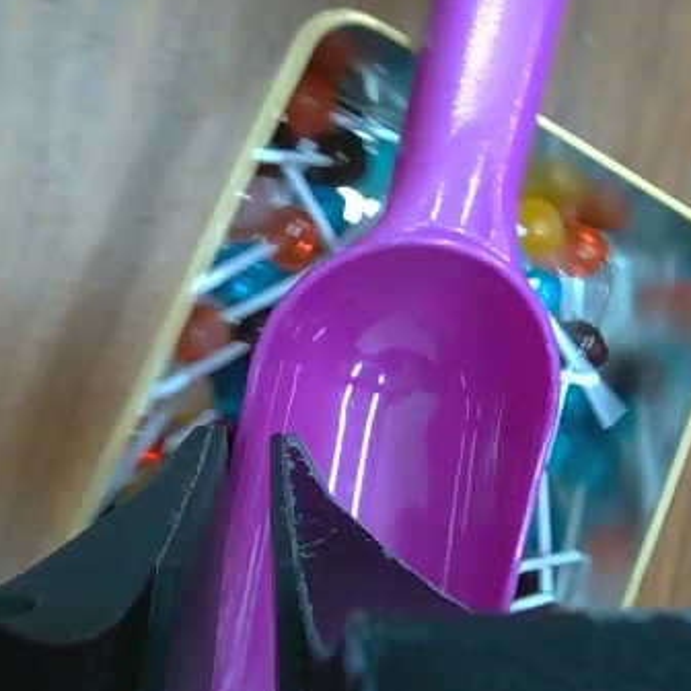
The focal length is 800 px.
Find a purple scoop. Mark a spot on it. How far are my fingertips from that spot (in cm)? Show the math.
Where the fingertips would meet: at (248, 449), depth ≈ 14.8 cm
Purple scoop: at (410, 360), depth ≈ 15.5 cm
Ahead = object depth - fingertip depth = 15.5 - 14.8 = 0.7 cm
Right of the fingertips ≈ 3.1 cm
Down from the fingertips ≈ -1.6 cm
Straight-line distance = √(ahead² + right² + down²) = √(0.7² + 3.1² + (-1.6)²) = 3.6 cm
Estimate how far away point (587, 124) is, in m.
0.23
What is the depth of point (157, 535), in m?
0.09
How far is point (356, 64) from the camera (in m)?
0.17
